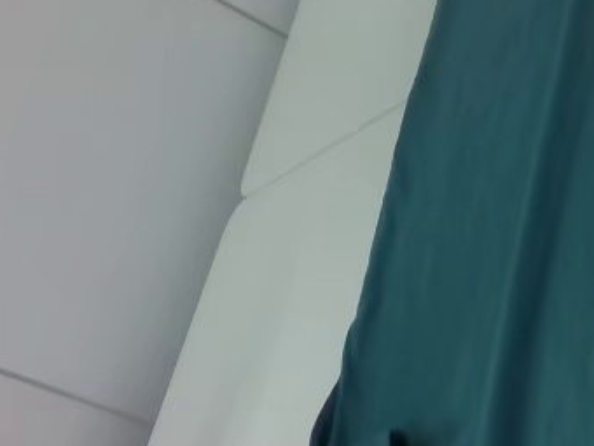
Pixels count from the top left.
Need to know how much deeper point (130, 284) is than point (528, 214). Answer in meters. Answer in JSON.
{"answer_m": 0.534}

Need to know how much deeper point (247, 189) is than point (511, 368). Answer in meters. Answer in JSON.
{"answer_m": 0.528}

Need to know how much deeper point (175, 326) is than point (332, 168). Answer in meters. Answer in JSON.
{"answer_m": 0.236}

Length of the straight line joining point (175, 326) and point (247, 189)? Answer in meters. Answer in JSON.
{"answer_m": 0.154}

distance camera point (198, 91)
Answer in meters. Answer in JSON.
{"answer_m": 1.042}

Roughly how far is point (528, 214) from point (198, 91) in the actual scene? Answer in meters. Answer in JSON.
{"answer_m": 0.625}

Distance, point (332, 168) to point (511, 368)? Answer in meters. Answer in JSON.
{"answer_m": 0.363}

